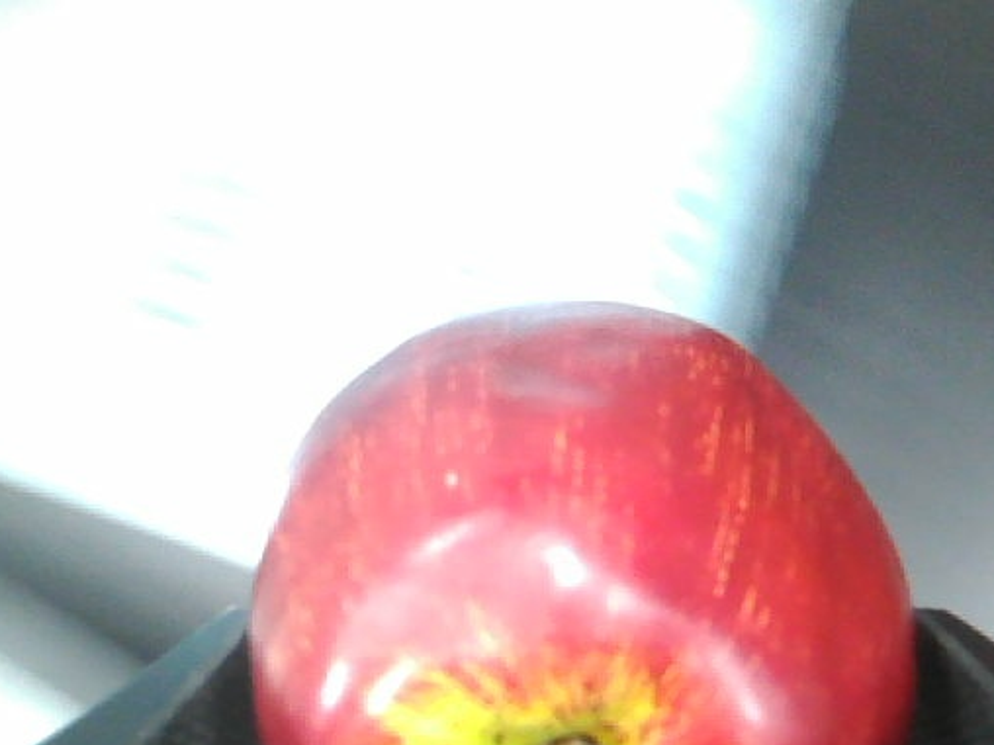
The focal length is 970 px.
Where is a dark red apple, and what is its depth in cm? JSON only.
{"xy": [584, 620], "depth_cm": 8.6}
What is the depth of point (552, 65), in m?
0.271
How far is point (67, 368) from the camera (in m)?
0.280
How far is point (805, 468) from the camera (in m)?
0.102
